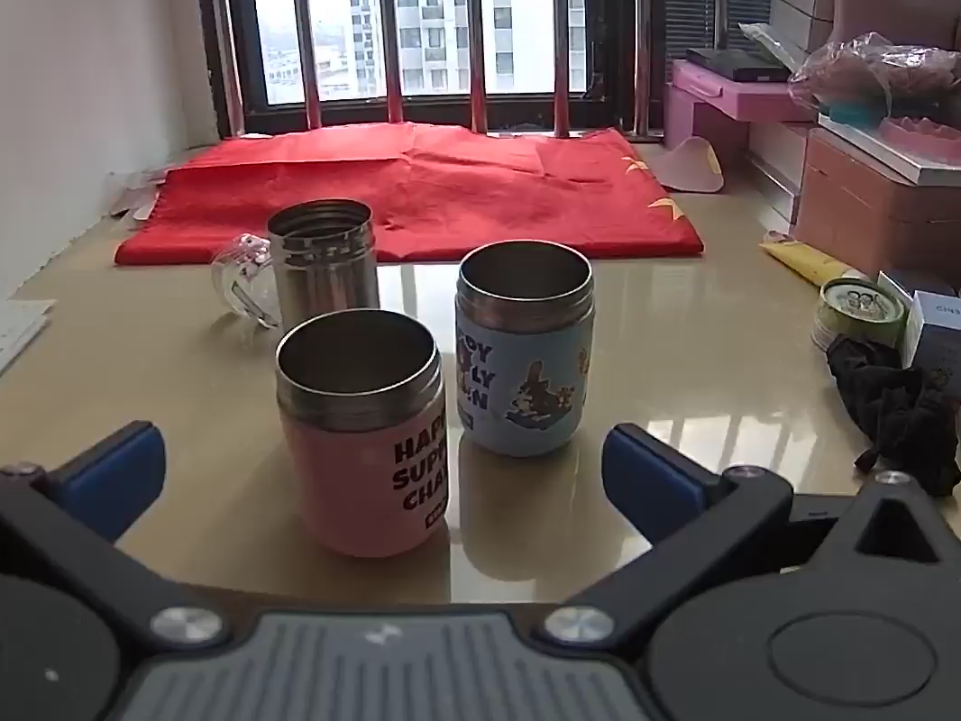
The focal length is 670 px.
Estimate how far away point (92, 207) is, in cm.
87.3
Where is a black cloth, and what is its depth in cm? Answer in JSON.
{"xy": [896, 410], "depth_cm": 33.9}
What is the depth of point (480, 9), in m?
0.961
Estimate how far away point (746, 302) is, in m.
0.550
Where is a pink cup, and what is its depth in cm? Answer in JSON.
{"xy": [375, 492], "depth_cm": 30.7}
